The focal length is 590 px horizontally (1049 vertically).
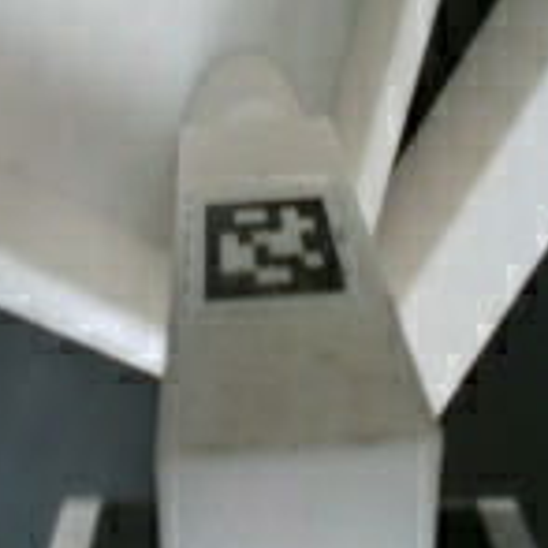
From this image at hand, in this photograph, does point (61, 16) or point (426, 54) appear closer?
point (61, 16)

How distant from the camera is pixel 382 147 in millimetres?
130

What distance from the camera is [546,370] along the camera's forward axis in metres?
0.187

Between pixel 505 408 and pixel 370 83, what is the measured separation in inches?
3.32

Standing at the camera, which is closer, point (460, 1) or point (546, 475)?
point (460, 1)

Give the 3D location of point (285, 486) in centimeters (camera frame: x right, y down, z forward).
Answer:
(0.1, 1.3, 6.3)

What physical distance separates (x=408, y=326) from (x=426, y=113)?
0.038 meters

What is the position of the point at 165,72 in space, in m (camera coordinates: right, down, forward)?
(-0.027, -0.028, 0.142)

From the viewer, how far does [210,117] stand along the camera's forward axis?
135 millimetres

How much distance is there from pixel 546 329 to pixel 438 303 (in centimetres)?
6.1

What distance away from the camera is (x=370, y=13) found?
144mm

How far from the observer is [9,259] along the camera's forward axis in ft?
0.407

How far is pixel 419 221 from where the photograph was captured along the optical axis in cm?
14.7

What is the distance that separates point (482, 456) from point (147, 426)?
10.5 centimetres

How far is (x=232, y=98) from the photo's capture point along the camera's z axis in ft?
0.442

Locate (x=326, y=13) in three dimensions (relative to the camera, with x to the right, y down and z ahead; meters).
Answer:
(0.013, -0.037, 0.146)

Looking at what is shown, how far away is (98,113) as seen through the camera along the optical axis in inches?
5.58

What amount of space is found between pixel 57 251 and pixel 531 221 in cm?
10.9

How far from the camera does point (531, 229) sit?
140 mm

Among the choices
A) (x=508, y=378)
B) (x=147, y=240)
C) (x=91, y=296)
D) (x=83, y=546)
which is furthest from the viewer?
(x=508, y=378)

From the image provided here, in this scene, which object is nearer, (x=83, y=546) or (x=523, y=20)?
(x=83, y=546)

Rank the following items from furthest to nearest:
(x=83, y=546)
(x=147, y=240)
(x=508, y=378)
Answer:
(x=508, y=378) > (x=147, y=240) > (x=83, y=546)

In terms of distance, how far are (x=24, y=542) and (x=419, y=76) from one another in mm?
133
